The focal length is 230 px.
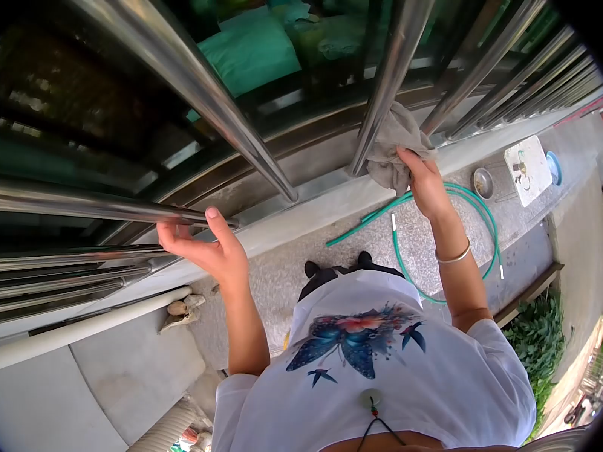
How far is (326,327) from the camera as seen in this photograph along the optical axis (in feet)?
1.032

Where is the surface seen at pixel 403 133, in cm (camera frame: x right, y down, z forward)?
(13.4, -12.1, 26.5)

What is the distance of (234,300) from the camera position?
30.9 centimetres

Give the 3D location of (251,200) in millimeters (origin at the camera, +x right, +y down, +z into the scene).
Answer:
(-101, -52, 462)

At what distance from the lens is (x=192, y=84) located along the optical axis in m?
0.083

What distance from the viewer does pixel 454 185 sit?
135.8 centimetres

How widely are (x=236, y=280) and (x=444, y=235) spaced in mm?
304

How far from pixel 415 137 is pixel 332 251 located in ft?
4.020

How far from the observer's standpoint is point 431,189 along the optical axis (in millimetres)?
277

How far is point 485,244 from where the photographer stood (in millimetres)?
1342

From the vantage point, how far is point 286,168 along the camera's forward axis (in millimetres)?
454

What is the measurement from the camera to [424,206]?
305 millimetres

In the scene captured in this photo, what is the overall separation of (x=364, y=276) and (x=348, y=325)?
17.3 cm

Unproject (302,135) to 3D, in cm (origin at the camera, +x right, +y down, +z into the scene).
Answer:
(0.4, -17.8, 43.5)

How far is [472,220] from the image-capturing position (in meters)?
1.361

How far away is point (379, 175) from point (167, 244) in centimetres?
32.3
